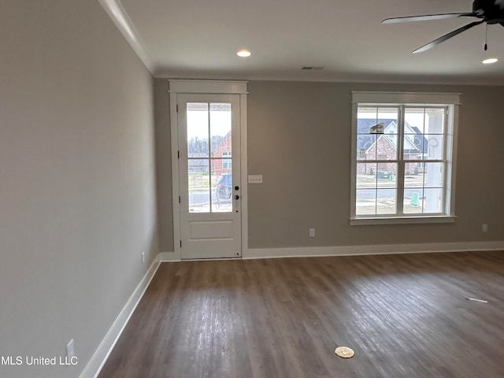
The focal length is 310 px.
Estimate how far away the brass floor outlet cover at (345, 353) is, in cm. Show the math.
Endpoints: (334, 350), (354, 355)
True span ≈ 14.9 cm
Apparent span = √((354 − 334)² + (355 − 350)²) = 21 px
Distance = focal length × true span / apparent span = 310 × 14.9 / 21 = 220.0 cm
